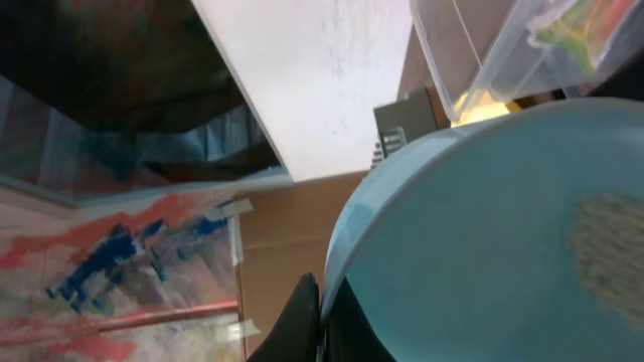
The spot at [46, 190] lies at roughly 127.2 cm from the camera.
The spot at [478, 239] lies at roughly 12.9 cm from the camera.
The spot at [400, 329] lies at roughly 13.7 cm from the camera.
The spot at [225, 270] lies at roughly 127.9 cm from the camera.
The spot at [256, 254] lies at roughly 128.3 cm from the camera.
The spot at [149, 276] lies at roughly 129.4 cm from the camera.
